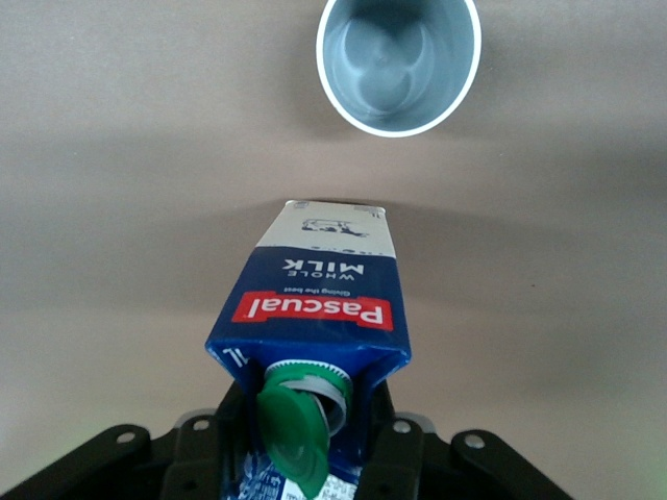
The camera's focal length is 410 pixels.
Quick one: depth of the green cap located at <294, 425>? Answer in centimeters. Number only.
12.0
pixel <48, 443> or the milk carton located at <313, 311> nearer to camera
milk carton located at <313, 311>
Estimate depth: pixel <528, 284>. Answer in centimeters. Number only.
34.9
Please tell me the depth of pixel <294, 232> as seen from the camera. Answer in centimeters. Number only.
21.3
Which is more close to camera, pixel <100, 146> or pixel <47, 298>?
pixel <100, 146>
